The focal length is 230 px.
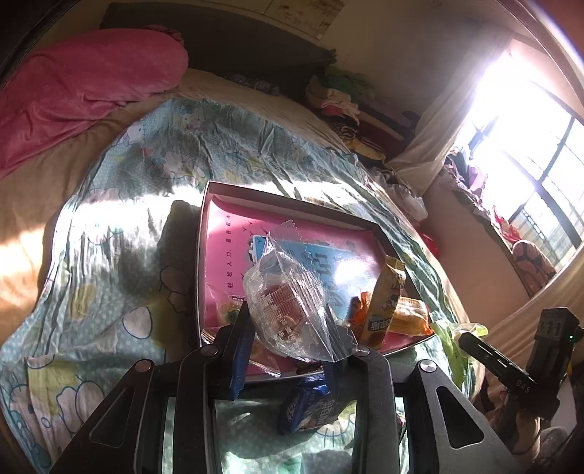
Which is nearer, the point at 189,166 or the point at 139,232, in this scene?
the point at 139,232

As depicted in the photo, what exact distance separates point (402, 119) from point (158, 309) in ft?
6.960

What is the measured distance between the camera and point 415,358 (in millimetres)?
248

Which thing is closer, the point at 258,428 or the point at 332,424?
the point at 258,428

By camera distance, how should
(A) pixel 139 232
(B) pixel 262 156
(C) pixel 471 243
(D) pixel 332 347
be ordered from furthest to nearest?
(C) pixel 471 243
(B) pixel 262 156
(A) pixel 139 232
(D) pixel 332 347

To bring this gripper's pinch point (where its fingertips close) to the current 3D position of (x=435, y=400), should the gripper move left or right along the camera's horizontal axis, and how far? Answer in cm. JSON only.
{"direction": "right", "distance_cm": 4.7}

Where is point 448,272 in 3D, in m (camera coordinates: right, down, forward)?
(1.225, 0.174, 1.390)

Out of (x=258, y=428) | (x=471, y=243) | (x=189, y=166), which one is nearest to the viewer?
(x=258, y=428)

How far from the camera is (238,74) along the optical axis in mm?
1297

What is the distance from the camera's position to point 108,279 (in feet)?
0.513

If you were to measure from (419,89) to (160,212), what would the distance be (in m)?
2.315

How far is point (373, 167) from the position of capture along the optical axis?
1.599 metres

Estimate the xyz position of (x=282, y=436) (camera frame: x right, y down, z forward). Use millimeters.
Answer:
(-4, 149, 134)

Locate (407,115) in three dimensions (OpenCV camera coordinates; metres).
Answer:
(1.079, -1.208, 1.552)

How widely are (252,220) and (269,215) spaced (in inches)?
1.21

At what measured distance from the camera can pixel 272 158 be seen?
0.479m

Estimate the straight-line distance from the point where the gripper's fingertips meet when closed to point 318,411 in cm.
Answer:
8.8

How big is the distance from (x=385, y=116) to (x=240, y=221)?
184.5 centimetres

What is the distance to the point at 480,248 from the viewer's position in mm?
1190

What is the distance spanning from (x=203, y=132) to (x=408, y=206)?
4.370 ft

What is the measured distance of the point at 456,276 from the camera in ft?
4.384

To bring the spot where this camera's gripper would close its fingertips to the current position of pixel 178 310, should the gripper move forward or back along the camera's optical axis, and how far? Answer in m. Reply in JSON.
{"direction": "forward", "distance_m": 0.035}

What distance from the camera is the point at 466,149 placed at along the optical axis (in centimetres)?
156.1

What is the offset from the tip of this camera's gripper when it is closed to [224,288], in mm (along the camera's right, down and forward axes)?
(-59, 2, 75)

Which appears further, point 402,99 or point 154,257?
point 402,99

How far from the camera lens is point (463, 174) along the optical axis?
157.7 centimetres

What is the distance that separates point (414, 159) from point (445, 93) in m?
0.728
